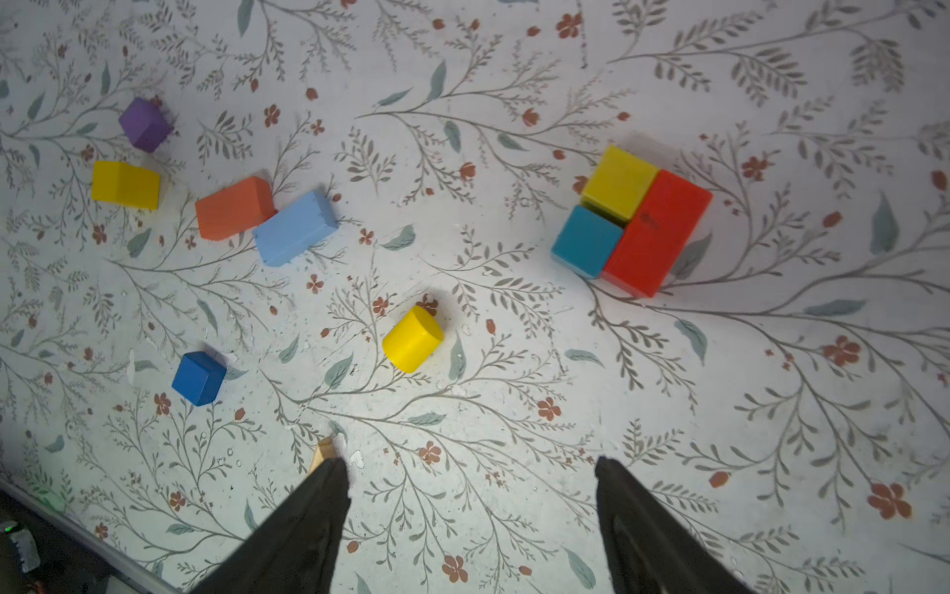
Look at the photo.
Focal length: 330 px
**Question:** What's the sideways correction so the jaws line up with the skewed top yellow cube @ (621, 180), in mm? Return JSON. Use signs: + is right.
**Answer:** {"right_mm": 84}

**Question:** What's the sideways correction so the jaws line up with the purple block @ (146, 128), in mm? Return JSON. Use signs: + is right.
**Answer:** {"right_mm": -273}

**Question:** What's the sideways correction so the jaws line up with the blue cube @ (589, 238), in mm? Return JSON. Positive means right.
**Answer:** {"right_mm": 68}

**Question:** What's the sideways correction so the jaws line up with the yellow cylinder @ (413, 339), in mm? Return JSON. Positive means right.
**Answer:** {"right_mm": -34}

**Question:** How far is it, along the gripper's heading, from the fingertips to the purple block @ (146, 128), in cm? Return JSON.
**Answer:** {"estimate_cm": 25.0}

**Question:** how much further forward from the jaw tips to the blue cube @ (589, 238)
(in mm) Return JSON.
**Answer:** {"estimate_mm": 115}

